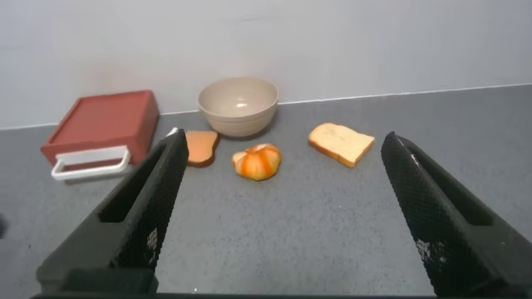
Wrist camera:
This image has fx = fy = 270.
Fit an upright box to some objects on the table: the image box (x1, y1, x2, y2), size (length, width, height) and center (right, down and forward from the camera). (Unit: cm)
- orange pumpkin bread: [233, 144, 282, 180], [10.1, 6.1, 4.4], [-1.7, 3.4, 56.8] cm

